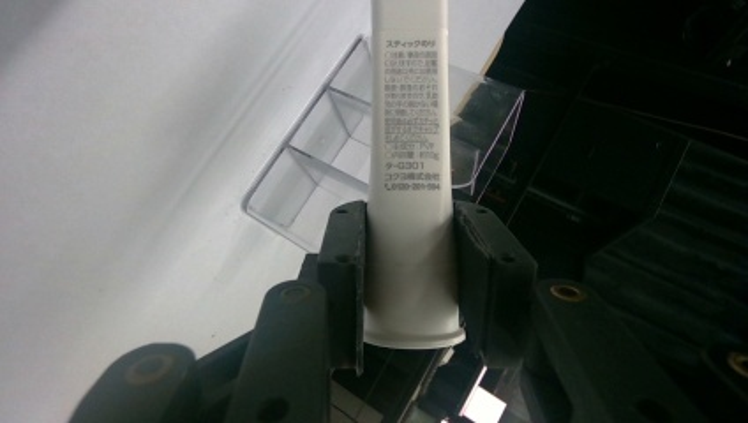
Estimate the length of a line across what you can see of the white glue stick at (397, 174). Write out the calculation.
Real size ≈ 1.7 cm
Edge pixels: (371, 174), (448, 174)
Size in the image = 448 − 371 = 77 px
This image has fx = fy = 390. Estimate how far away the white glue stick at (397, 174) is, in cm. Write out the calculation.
Distance from the camera = focal length × real size ÷ size in the image = 390 × 1.7 ÷ 77 = 8.6 cm
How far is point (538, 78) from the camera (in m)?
2.279
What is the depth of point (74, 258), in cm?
14.0
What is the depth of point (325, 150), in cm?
25.3
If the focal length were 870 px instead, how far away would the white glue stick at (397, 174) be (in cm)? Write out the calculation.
Distance from the camera = focal length × real size ÷ size in the image = 870 × 1.7 ÷ 77 = 19.2 cm
